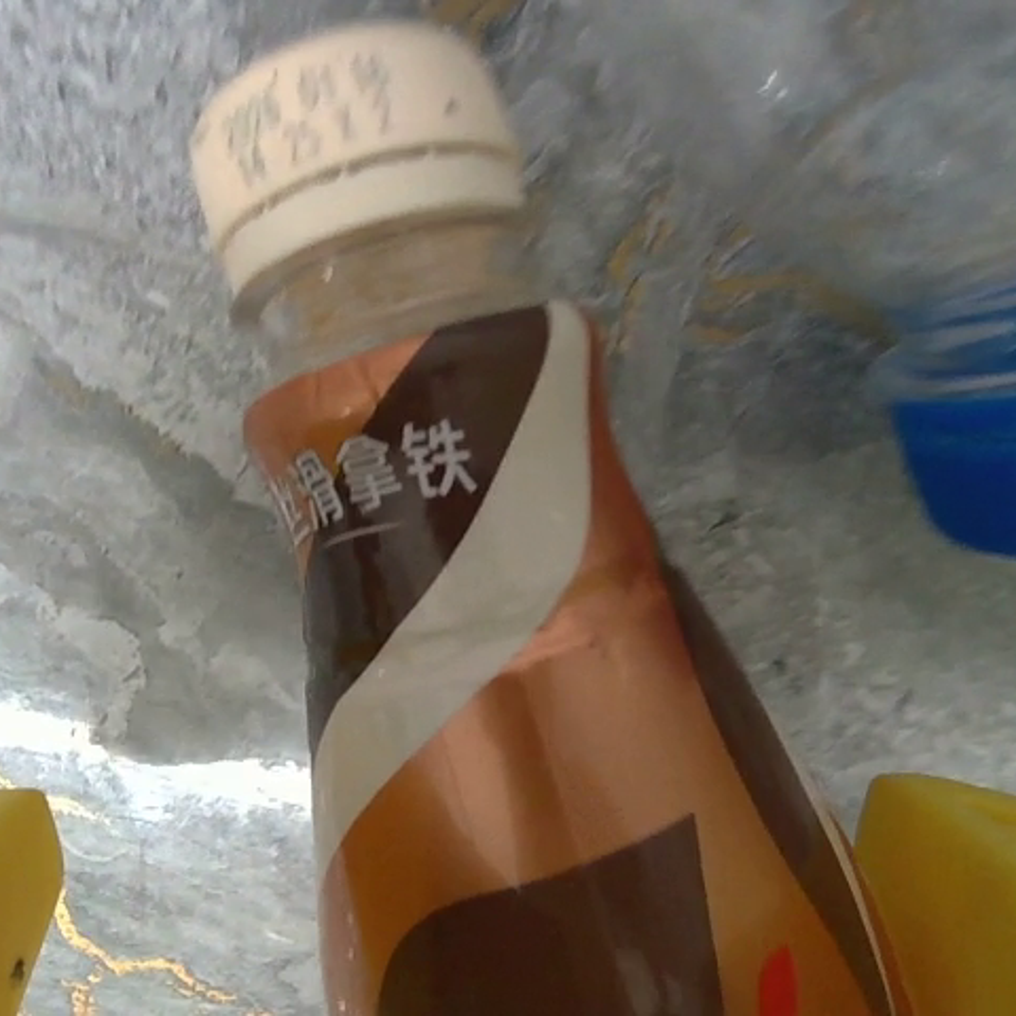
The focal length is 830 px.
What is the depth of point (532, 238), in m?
0.102
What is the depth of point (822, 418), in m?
0.107
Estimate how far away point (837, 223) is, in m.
0.102
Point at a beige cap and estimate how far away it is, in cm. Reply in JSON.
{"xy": [369, 125], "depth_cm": 7.1}
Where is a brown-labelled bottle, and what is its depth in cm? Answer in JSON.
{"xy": [570, 824], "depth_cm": 6.2}
